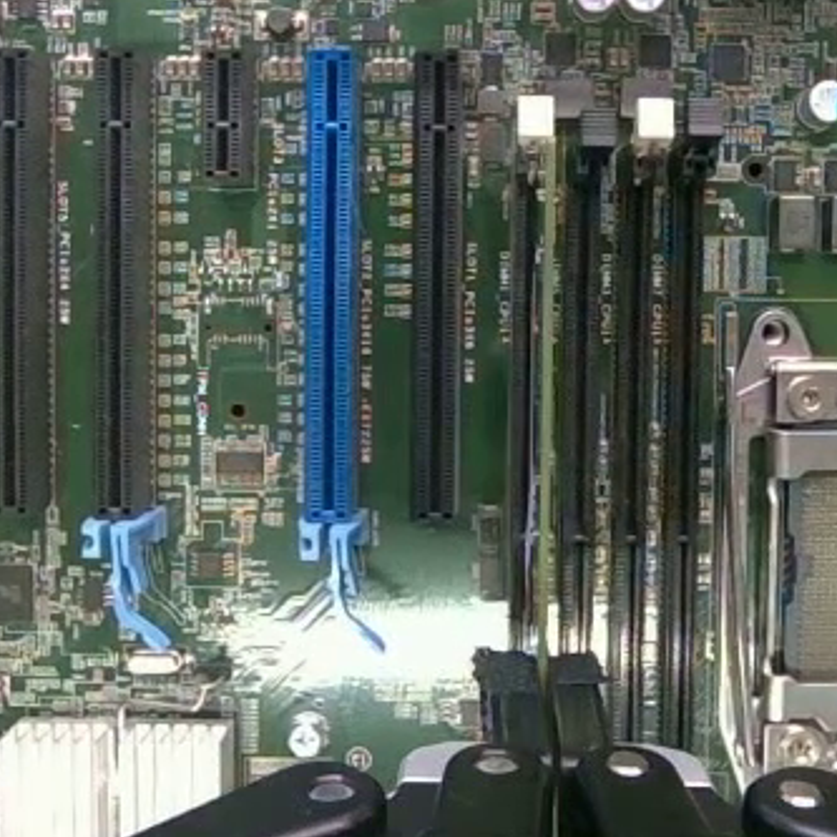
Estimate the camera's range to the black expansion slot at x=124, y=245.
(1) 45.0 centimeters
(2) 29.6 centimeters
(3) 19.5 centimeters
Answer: 3
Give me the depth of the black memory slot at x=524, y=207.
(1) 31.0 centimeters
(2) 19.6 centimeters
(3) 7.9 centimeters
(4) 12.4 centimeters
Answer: 2
